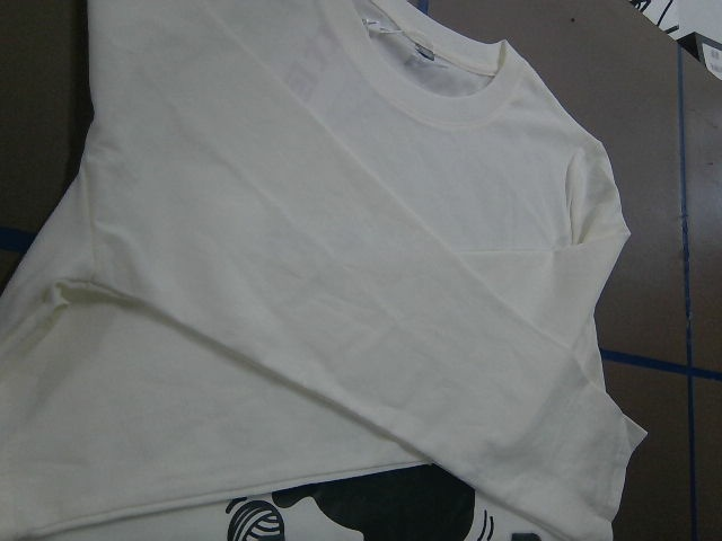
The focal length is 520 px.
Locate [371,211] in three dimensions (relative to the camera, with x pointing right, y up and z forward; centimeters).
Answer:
(0.7, 4.1, 34.7)

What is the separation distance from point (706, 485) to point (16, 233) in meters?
0.657

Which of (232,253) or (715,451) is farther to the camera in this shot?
(715,451)

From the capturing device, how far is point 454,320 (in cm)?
37.3

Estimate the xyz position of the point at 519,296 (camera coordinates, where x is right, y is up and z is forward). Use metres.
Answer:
(0.125, -0.019, 0.415)

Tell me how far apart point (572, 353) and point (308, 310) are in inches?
8.92

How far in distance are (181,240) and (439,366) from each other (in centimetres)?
18.8

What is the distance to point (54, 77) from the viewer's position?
0.823ft

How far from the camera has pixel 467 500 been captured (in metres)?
0.359

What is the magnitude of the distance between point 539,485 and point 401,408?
144 millimetres

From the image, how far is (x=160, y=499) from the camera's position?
9.95 inches

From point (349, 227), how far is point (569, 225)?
0.238m

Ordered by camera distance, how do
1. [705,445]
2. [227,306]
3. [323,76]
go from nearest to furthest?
1. [227,306]
2. [323,76]
3. [705,445]

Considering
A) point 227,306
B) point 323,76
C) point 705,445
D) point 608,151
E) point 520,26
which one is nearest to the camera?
point 227,306

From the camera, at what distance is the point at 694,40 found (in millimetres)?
778

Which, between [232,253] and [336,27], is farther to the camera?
[336,27]

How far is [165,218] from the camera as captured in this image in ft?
0.890

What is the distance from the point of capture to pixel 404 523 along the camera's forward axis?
32.9 centimetres

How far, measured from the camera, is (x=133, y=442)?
0.817ft

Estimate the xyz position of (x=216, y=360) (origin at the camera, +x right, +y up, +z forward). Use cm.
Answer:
(-7.7, -4.6, 27.6)

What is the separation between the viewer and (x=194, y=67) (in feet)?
0.954

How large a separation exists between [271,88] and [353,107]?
2.34 inches

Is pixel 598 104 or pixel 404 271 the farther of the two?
pixel 598 104
